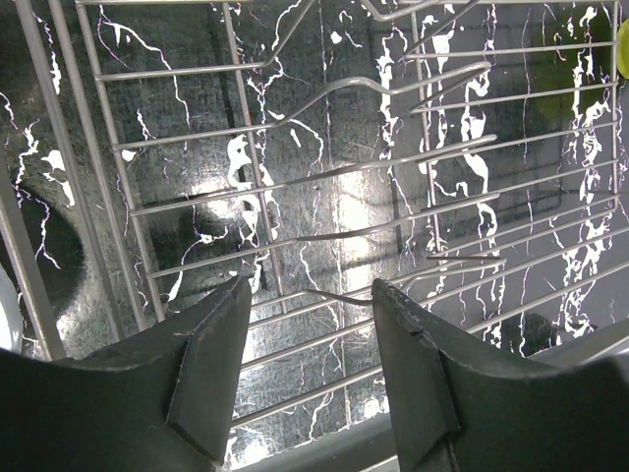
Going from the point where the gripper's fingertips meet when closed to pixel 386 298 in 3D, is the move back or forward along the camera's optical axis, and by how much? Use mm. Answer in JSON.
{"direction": "back", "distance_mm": 22}

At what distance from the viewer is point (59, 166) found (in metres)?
0.180

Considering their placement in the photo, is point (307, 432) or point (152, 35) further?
point (307, 432)

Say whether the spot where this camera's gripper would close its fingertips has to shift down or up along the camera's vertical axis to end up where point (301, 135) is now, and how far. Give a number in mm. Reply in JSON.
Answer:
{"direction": "up", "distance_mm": 81}

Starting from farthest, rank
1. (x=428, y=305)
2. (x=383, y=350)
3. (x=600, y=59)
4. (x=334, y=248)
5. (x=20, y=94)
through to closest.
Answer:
1. (x=600, y=59)
2. (x=428, y=305)
3. (x=334, y=248)
4. (x=20, y=94)
5. (x=383, y=350)

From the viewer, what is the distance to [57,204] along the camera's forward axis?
0.596 feet

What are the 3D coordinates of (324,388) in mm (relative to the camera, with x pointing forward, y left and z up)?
(256, -6, -100)

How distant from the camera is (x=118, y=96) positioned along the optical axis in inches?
7.33

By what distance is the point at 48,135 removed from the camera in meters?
0.177

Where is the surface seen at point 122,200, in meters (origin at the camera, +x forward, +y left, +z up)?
(0.193, 0.098, 0.020)

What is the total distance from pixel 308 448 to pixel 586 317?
29.4 cm

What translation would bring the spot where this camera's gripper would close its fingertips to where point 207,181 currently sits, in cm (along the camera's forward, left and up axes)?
(5.9, 5.7, 5.1)

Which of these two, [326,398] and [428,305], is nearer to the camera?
[326,398]

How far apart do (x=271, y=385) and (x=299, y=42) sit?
20.7 centimetres

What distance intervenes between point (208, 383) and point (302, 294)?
5.62 inches

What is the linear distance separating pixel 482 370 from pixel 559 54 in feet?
1.102

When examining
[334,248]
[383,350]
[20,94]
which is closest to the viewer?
[383,350]

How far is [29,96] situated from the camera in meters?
0.172

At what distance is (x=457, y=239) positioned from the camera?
285 millimetres

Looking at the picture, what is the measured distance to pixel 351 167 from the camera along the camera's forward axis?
0.793 ft

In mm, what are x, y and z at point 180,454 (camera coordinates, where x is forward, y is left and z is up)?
(77, 28, -44)

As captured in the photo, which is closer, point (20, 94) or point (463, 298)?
point (20, 94)

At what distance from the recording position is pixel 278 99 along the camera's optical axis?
218mm

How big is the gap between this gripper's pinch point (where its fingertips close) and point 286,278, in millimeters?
87

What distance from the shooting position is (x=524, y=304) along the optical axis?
1.067ft

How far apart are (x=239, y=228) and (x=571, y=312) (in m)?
0.322

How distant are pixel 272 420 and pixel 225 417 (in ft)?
0.464
